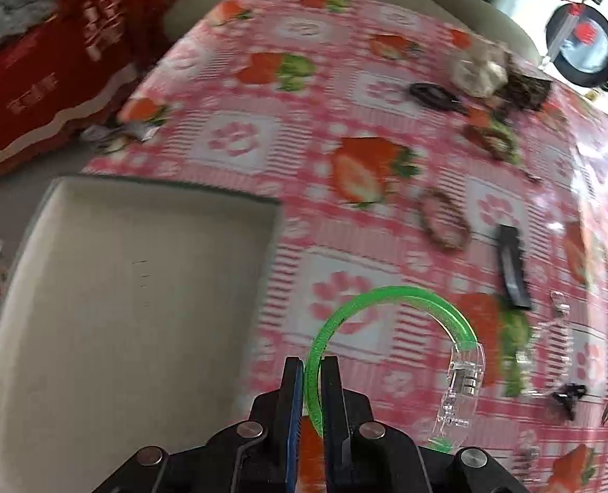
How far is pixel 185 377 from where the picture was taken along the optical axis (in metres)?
0.19

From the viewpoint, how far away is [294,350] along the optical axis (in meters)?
0.21

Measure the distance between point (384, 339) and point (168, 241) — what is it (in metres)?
0.17

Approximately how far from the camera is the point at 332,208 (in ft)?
0.84

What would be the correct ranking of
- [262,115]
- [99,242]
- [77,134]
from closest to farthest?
[99,242] → [262,115] → [77,134]

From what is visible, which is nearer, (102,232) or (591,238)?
(102,232)

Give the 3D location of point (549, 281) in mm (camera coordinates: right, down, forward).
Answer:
(231, 26, 242)

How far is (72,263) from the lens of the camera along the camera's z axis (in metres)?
0.22

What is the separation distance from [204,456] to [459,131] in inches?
14.15

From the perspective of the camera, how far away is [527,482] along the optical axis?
163 mm

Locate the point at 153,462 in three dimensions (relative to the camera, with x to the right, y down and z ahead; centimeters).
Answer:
(-3.8, 5.1, 6.0)

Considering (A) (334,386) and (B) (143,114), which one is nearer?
(A) (334,386)

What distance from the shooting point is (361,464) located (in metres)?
0.07

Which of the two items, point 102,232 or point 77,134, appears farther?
point 77,134

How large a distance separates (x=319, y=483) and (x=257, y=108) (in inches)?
12.78

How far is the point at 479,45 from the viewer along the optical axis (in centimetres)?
33.5

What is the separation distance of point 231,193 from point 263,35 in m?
0.29

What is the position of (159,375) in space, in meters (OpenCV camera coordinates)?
(-0.097, 0.083, 0.187)

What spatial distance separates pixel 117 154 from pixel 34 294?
0.15 m

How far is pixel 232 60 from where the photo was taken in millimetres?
341

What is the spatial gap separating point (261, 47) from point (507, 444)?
19.26 inches

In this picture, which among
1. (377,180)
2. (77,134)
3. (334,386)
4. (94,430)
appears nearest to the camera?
(334,386)

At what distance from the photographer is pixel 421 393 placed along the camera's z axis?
0.20 m
